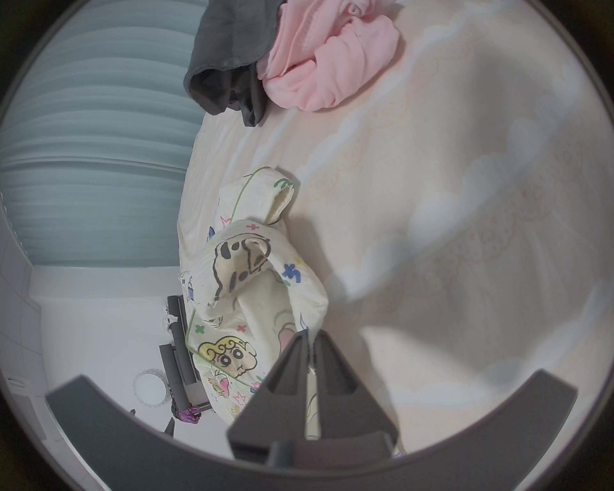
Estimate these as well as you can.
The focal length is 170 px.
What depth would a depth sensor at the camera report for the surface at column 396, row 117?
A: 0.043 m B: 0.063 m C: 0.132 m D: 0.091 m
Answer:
B
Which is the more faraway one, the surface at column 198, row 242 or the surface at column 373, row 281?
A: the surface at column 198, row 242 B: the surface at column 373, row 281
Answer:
A
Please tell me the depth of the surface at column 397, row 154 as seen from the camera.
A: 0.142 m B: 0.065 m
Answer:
B
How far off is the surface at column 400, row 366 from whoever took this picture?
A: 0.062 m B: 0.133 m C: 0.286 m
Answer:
A
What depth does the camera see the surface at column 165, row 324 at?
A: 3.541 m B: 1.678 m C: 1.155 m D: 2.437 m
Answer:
B
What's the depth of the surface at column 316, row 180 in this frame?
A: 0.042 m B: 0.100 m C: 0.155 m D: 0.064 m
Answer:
B
